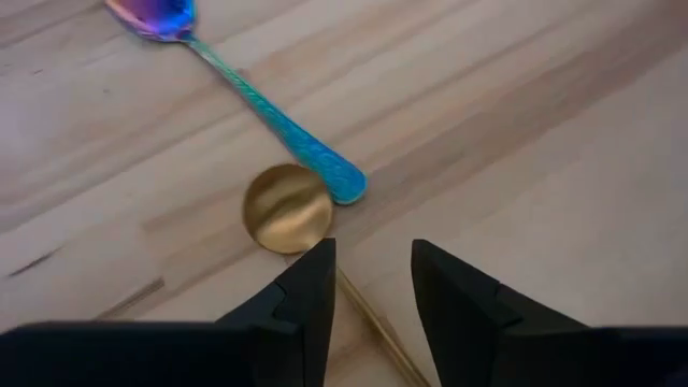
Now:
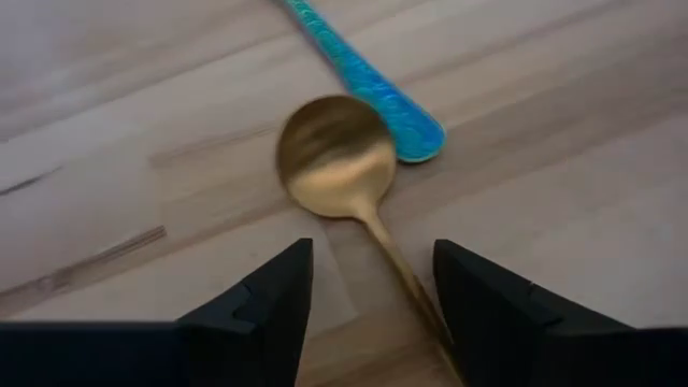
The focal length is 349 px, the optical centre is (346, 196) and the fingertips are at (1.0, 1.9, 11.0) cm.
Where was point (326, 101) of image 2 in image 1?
[274, 170]
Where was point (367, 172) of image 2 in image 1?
[312, 217]
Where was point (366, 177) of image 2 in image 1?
[312, 221]
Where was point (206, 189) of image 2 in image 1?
[191, 244]
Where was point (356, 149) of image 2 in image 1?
[302, 202]
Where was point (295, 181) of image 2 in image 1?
[260, 232]
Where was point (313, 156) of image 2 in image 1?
[270, 211]
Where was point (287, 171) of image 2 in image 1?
[252, 225]
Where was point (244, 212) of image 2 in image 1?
[224, 258]
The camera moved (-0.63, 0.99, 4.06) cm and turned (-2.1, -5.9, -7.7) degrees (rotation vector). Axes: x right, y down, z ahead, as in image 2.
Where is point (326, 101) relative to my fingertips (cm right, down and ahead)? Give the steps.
Same point in image 1: (274, 170)
Lens distortion: small
Without the rotation = (274, 170) rotated by (2.1, 5.9, 7.7) degrees = (315, 151)
Shift in y = 151 - 101 = 50 px
Pixels from centre = 151 - 196 = -45 px
Depth = (focal length * move down - pixels from centre * move ahead) / shift = (349 * 0.99 - (-45) * 4.06) / 50 = (345.51 - (-182.7)) / 50 = 528.21 / 50 = 10.6 cm
Right of the camera = (x - centre x) * depth / focal length = (326 - 346) * 10.6 / 349 = -0.6 cm
Down from the camera = (y - centre y) * depth / focal length = (101 - 196) * 10.6 / 349 = -2.9 cm
From the fingertips = (right, down, depth) - fingertips = (-0.6, -2.9, 10.6) - (1.0, 1.9, 11.0) = (-1.6, -4.8, -0.4) cm
Between the fingers? no
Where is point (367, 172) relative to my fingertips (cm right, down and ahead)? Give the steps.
Same point in image 1: (312, 217)
Lens distortion: small
Without the rotation = (312, 217) rotated by (2.1, 5.9, 7.7) degrees = (346, 202)
Shift in y = 202 - 172 = 30 px
Pixels from centre = 202 - 196 = 6 px
Depth = (focal length * move down - pixels from centre * move ahead) / shift = (349 * 0.99 - 6 * 4.06) / 30 = (345.51 - 24.36) / 30 = 321.15 / 30 = 10.7 cm
Right of the camera = (x - centre x) * depth / focal length = (367 - 346) * 10.7 / 349 = 0.6 cm
Down from the camera = (y - centre y) * depth / focal length = (172 - 196) * 10.7 / 349 = -0.7 cm
From the fingertips = (right, down, depth) - fingertips = (0.6, -0.7, 10.7) - (1.0, 1.9, 11.0) = (-0.4, -2.6, -0.3) cm
Between the fingers? no
